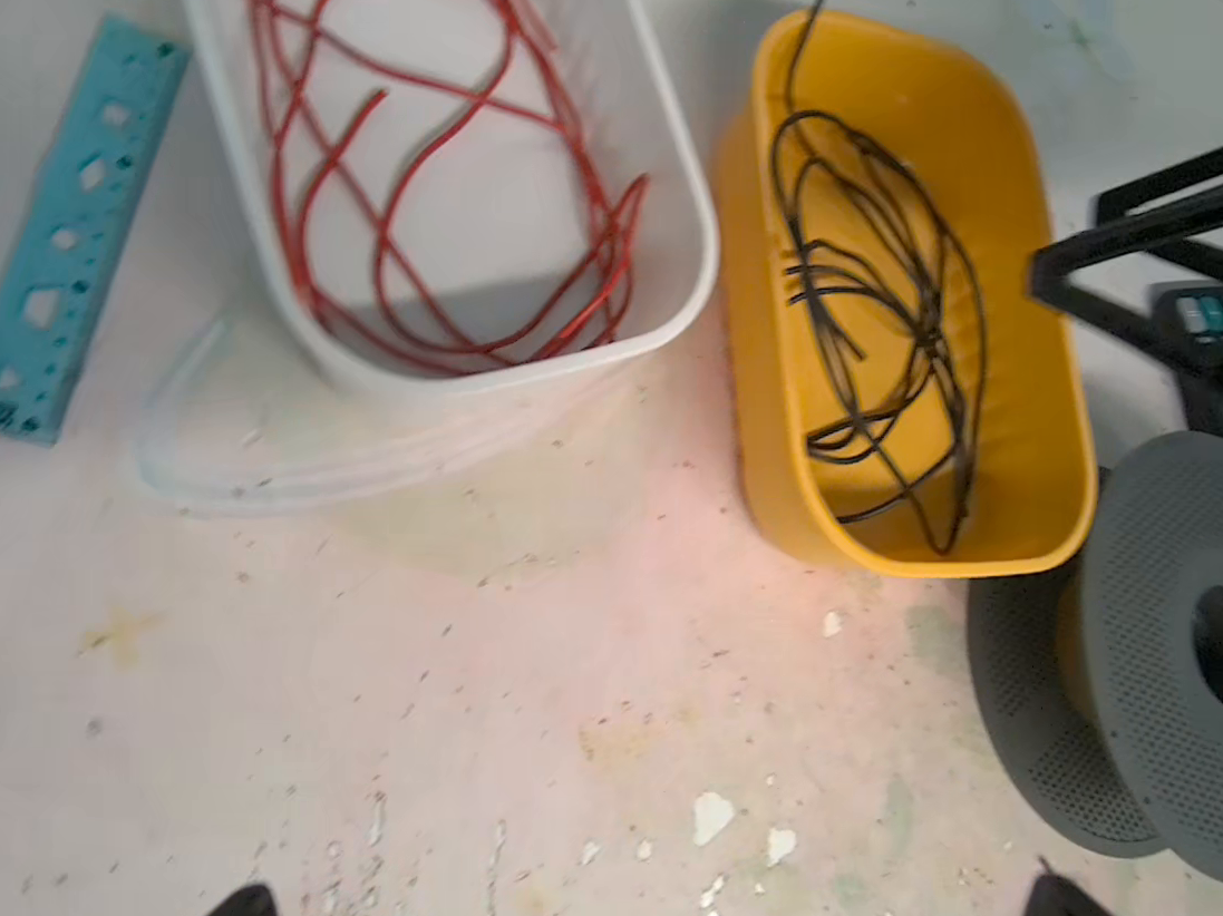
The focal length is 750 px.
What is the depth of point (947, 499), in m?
0.397
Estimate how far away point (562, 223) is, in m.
0.347
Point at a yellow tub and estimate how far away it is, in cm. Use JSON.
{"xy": [893, 80], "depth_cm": 38.7}
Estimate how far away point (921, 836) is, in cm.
35.4
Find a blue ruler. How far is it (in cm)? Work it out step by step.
Pixel: (90, 178)
Edges: (1, 433), (145, 32)
Size in pixels = sqrt((145 - 1)**2 + (433 - 32)**2) = 426 px
Real size ~ 15.7 cm
Depth = focal length * real size / size in pixels = 750 * 15.7 / 426 = 27.6 cm
